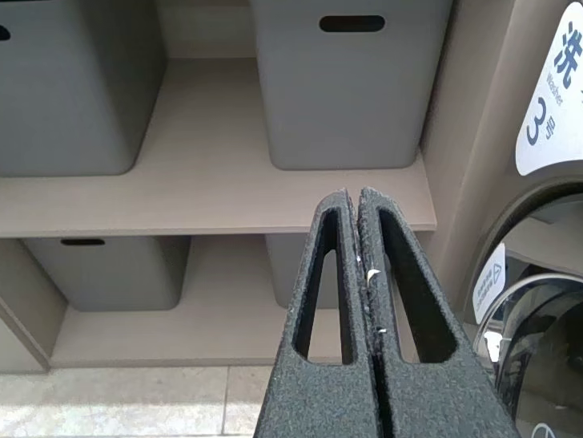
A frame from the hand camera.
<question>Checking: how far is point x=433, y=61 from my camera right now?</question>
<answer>about 66.8 cm</answer>
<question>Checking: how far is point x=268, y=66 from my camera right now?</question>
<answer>about 67.7 cm</answer>
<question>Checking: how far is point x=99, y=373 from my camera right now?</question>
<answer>about 108.3 cm</answer>
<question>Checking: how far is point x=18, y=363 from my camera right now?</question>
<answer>about 104.1 cm</answer>
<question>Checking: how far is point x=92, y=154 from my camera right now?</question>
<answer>about 79.2 cm</answer>
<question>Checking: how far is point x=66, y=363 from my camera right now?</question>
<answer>about 107.8 cm</answer>
